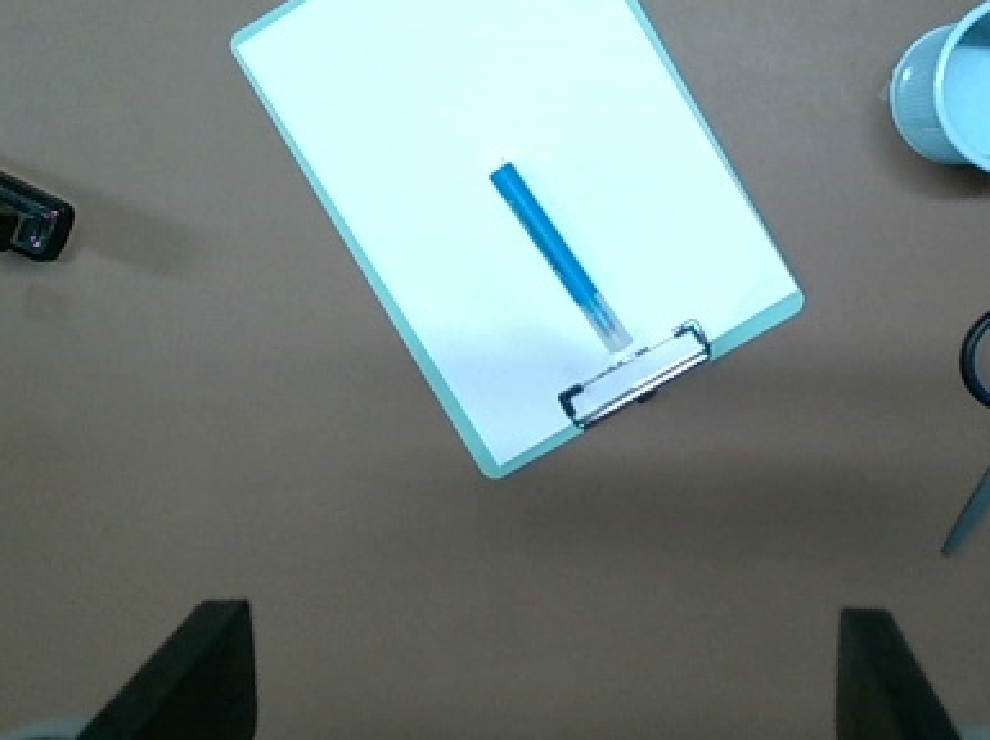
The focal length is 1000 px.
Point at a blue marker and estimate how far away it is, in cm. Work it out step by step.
Location: (507, 178)
Opposite edges: (499, 168), (621, 348)
Size in pixels = √((621 − 499)² + (348 − 168)²) = 217 px
Real size ≈ 12.9 cm
Distance = focal length × real size ÷ size in pixels = 1000 × 12.9 ÷ 217 = 59.4 cm
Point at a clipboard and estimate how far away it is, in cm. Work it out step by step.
Location: (487, 42)
Opposite edges: (359, 258), (681, 74)
Size in pixels = √((681 − 359)² + (258 − 74)²) = 371 px
Real size ≈ 22.1 cm
Distance = focal length × real size ÷ size in pixels = 1000 × 22.1 ÷ 371 = 59.6 cm
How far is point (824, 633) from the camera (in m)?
0.61
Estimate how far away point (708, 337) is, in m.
0.59
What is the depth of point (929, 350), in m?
0.59
